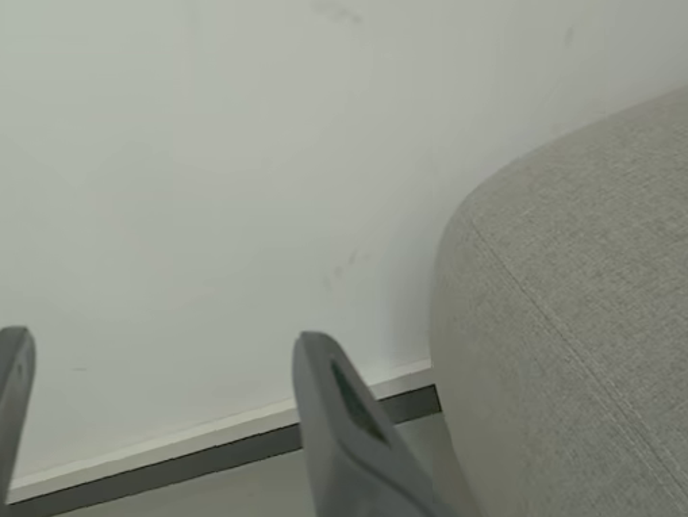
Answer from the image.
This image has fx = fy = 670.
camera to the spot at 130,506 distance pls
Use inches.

About 28.7 in.

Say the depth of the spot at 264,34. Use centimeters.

About 53.4 cm.

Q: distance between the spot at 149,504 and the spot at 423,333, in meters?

About 0.370 m.

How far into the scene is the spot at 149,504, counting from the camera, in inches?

About 28.7 in.

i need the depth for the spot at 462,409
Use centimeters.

About 44.6 cm.

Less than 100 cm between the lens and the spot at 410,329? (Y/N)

Y.

